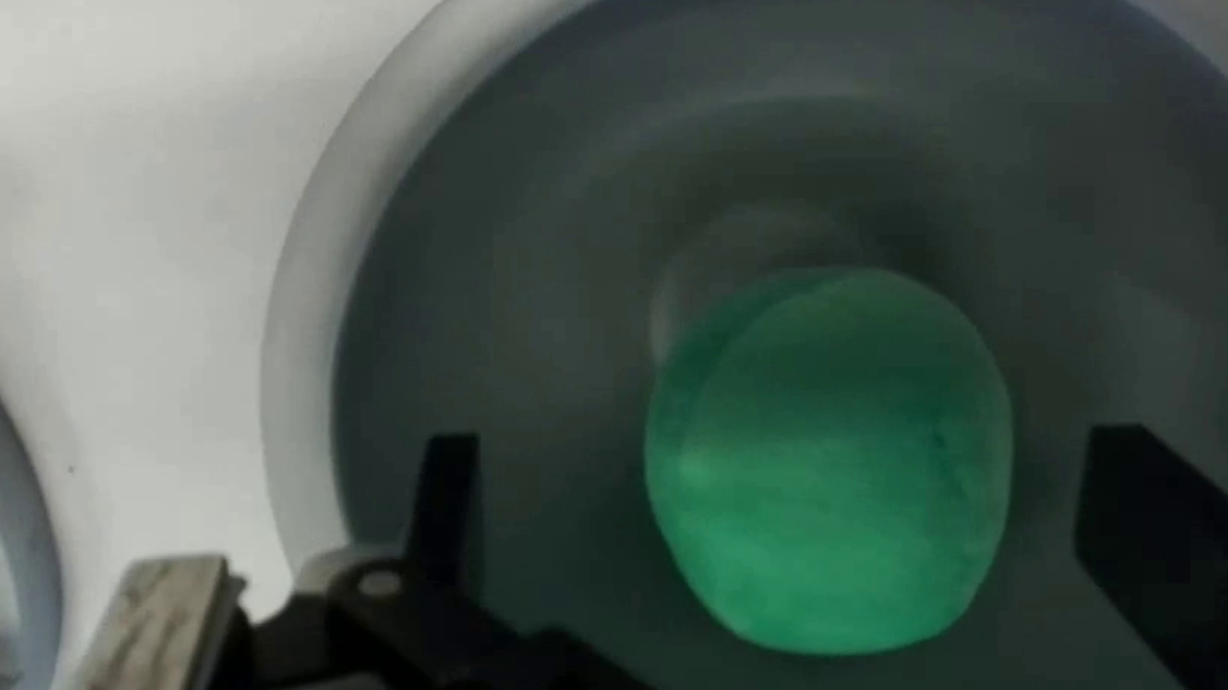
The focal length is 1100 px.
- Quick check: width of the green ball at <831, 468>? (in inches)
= 2.0
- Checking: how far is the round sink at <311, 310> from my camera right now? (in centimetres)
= 16.2
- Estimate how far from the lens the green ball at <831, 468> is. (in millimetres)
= 145
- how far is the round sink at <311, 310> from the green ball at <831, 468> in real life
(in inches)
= 3.1
